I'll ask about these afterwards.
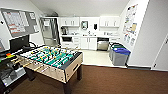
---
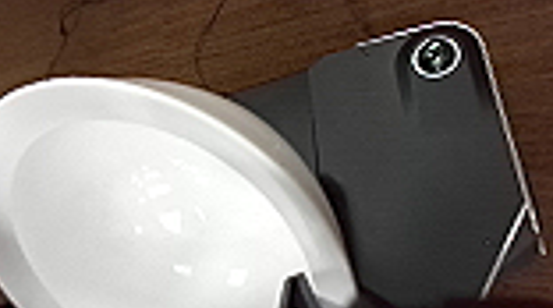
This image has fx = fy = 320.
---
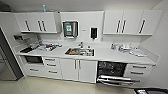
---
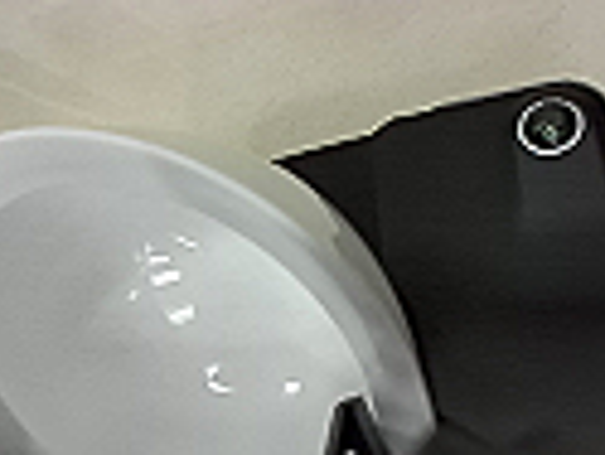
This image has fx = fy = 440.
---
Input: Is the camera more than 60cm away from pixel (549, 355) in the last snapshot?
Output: No.
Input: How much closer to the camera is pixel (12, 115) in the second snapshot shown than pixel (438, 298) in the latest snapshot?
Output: 28.4cm.
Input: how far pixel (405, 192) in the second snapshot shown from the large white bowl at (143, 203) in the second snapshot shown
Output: Around 33.6cm.
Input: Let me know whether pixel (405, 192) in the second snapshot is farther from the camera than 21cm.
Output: Yes.
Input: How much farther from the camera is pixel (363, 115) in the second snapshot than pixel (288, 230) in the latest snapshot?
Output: 30.5cm.
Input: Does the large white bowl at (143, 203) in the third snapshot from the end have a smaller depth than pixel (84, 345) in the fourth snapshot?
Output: Yes.
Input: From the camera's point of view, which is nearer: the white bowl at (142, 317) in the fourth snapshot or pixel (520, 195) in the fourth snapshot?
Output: The white bowl at (142, 317) in the fourth snapshot.
